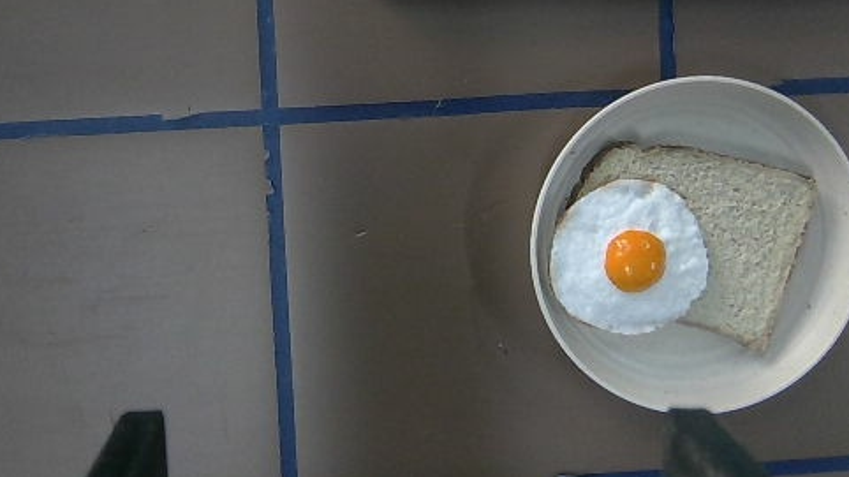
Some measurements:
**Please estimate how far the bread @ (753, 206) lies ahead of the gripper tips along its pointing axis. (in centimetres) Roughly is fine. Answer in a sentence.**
The forward offset of the bread @ (753, 206) from the gripper's fingertips along the approach axis is 32 cm.

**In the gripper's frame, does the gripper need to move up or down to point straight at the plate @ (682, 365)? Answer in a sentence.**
In gripper coordinates, pointing straight at the plate @ (682, 365) requires the gripper to move down.

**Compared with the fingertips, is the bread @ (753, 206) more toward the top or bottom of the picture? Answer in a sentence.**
The bread @ (753, 206) is closer to the top edge than the fingertips.

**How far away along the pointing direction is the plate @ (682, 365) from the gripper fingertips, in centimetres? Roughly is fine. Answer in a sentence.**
The plate @ (682, 365) lies ahead of the gripper tips, along the gripper axis, by 33 cm.

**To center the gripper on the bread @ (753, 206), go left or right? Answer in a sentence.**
Relative to the gripper, the bread @ (753, 206) is on the right.

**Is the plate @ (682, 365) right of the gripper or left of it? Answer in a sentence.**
With respect to the fingers, the plate @ (682, 365) is located on the right.

